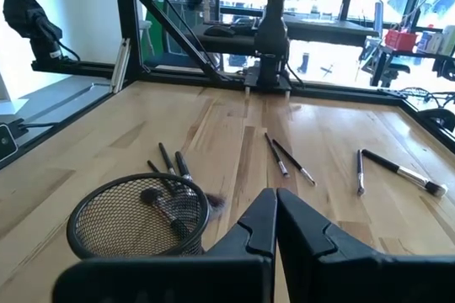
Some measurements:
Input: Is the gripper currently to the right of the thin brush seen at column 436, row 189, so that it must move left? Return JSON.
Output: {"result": false}
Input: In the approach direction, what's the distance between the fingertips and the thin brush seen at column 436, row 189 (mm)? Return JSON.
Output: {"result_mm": 253}
